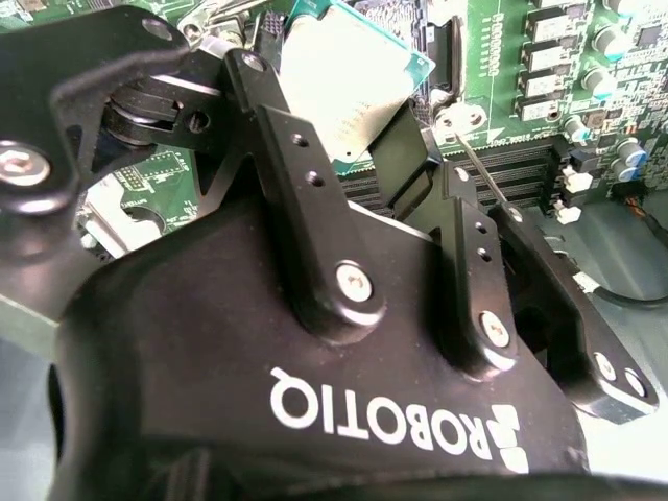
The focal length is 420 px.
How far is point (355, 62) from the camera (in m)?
0.137
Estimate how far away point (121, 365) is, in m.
0.055
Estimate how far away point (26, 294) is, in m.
0.061
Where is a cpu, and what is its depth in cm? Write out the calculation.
Pixel: (350, 78)
Opposite edges: (289, 36), (390, 118)
Size in the image = sqrt((390 - 289)^2 + (118 - 36)^2) = 130 px
Physical size ≈ 4.5 cm
Depth = focal length * physical size / size in the image = 420 * 4.5 / 130 = 14.5 cm
